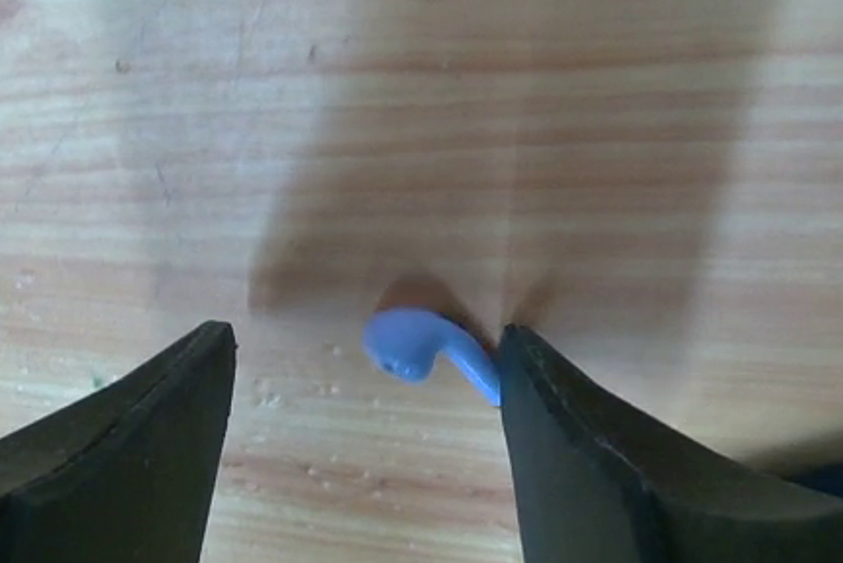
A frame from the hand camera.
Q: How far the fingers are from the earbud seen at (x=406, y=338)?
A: 8mm
